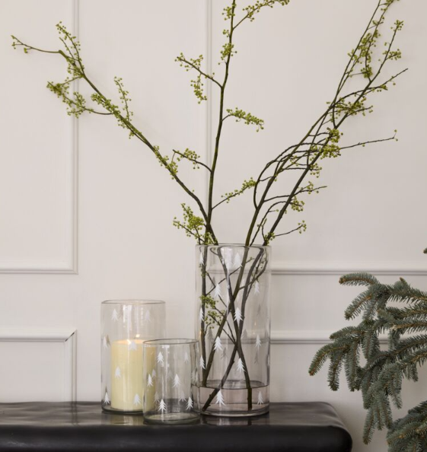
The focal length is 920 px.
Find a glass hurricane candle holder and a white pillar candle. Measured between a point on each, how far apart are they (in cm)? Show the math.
Glass hurricane candle holder: pixel (127, 350), depth ≈ 184.5 cm
White pillar candle: pixel (127, 375), depth ≈ 184.2 cm
Offset in the image plane ≈ 5.0 cm
Depth offset = 184.5 - 184.2 = 0.3 cm
Straight-line distance = sqrt(offset in the image plane^2 + depth offset^2) = sqrt(5.0^2 + 0.3^2) = 5.0 cm
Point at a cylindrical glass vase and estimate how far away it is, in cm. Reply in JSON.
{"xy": [234, 329], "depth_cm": 181.6}
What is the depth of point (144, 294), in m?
2.018
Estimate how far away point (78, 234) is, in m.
2.024
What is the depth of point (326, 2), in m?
2.046
